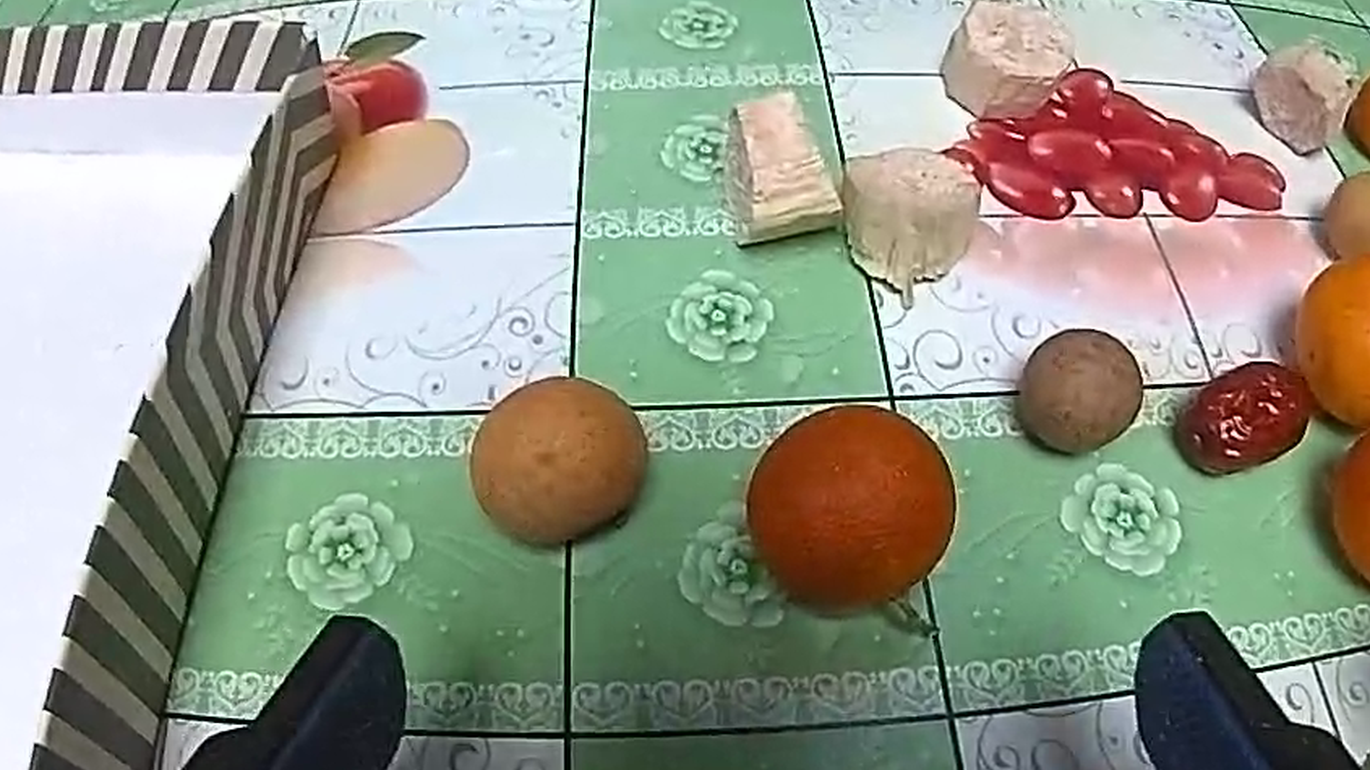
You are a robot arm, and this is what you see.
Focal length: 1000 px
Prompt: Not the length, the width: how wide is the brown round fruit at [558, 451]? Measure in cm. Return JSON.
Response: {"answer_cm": 2.8}

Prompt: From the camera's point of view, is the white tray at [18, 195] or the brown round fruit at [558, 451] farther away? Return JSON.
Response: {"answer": "white tray"}

